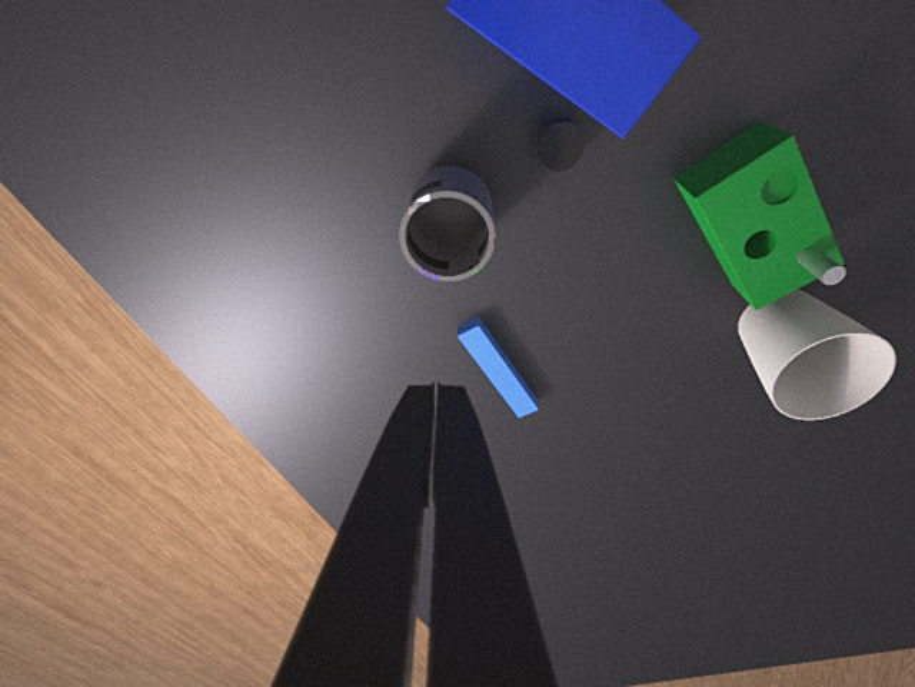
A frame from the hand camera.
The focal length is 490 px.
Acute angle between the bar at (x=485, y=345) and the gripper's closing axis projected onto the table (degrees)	57
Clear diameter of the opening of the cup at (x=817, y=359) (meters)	0.07
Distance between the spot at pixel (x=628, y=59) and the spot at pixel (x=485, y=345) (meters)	0.23
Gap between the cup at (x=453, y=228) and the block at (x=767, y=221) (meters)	0.12
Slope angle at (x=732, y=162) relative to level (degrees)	90
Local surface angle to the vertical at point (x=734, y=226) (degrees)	90
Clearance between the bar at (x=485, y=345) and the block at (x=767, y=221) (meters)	0.17
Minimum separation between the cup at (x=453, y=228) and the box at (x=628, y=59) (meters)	0.07
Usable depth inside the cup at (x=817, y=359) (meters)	0.07
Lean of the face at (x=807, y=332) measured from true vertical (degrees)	6
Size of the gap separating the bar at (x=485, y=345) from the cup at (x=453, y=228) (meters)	0.06
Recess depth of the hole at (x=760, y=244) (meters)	0.02
